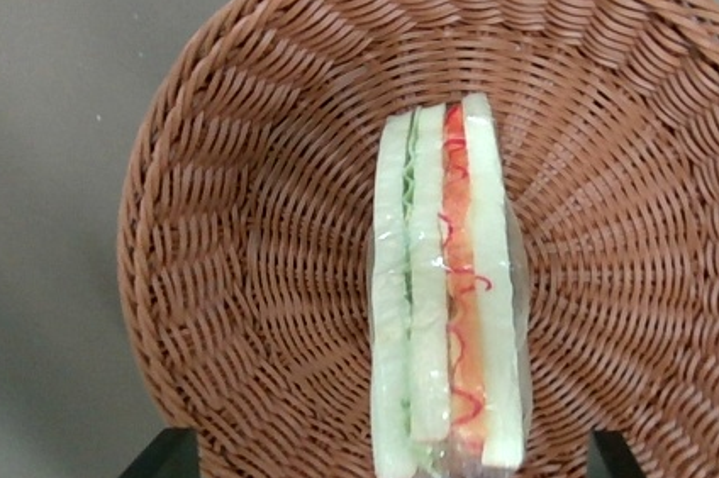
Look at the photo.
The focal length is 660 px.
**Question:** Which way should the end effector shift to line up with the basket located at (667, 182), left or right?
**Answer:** Right

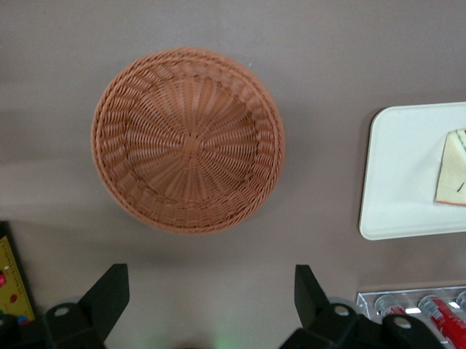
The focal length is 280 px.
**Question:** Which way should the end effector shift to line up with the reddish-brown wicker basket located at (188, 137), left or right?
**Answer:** Left

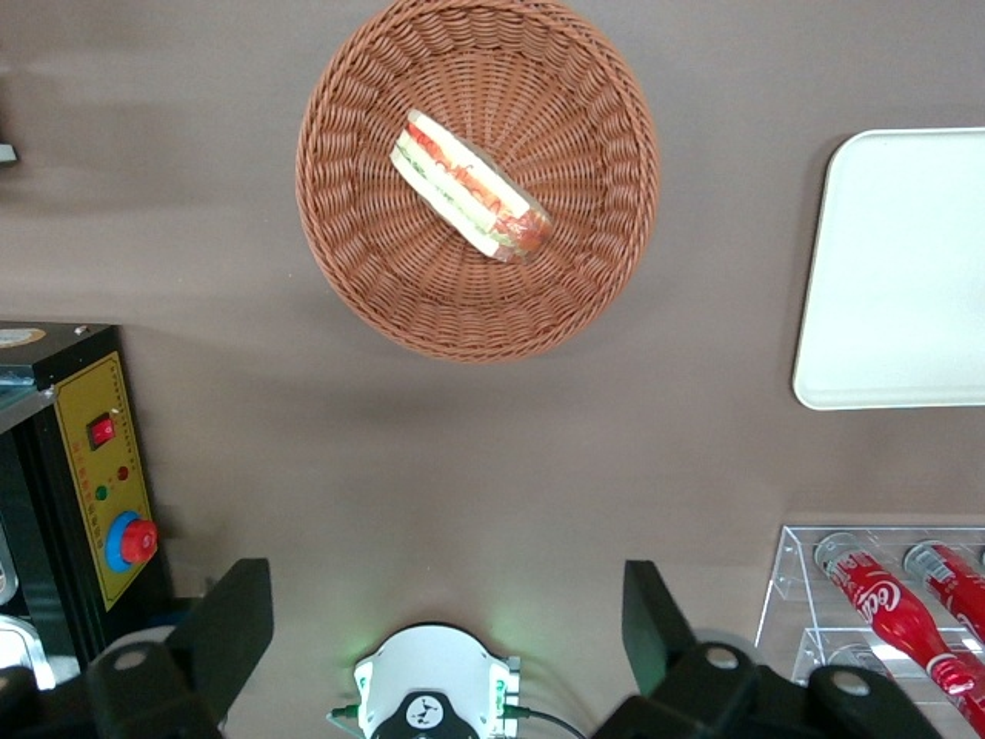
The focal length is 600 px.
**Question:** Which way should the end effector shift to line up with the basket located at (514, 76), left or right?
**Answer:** Right

